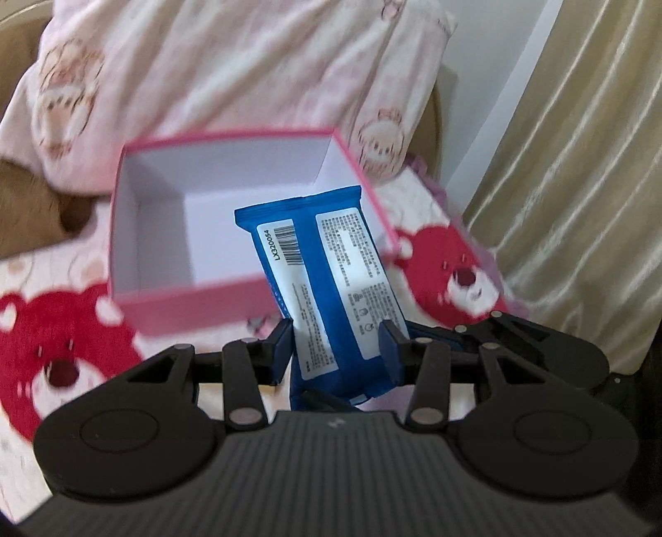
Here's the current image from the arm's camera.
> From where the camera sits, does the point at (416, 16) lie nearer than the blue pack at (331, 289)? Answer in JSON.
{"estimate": false}
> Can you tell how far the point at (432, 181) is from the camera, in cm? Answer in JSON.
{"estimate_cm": 60.9}
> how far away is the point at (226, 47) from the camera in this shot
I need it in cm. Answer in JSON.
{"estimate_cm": 30.9}
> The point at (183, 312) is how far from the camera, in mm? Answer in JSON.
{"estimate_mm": 272}
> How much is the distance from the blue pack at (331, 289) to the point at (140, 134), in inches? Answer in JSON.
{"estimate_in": 13.4}
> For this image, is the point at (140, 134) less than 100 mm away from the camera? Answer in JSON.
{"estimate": false}
